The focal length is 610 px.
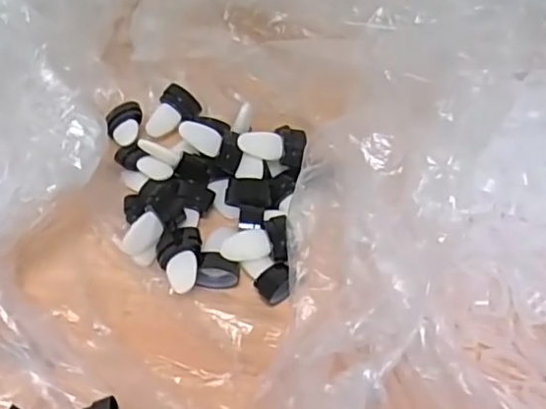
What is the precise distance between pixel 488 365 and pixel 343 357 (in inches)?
3.85

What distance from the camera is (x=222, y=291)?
41.5cm

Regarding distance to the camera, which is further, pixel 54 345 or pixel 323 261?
pixel 323 261

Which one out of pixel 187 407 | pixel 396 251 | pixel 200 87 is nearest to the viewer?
pixel 187 407

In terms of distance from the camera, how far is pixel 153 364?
0.374 meters

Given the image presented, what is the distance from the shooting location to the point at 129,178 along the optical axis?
1.545 feet

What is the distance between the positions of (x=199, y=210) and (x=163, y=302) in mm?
79

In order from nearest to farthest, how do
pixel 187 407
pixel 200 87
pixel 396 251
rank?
pixel 187 407
pixel 396 251
pixel 200 87

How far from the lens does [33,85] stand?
0.386m

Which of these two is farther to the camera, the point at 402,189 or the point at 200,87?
the point at 200,87

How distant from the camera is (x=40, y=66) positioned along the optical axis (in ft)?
1.267

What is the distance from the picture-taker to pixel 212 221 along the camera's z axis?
1.499 ft

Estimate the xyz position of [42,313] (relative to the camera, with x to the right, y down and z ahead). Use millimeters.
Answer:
(-144, 68, 381)

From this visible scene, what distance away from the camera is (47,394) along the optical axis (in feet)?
1.143

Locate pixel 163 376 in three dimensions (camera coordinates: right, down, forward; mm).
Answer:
(-66, 104, 371)

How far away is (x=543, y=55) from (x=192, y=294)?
33.9 cm

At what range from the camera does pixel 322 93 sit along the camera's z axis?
451 mm

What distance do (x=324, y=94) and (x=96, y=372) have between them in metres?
0.246

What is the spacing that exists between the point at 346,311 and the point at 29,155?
21.7 cm

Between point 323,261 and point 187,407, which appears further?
point 323,261

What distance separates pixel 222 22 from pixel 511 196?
240mm

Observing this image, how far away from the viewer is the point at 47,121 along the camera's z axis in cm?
38.1

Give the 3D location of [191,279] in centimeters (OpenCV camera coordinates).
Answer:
(-5.3, 4.9, 39.8)
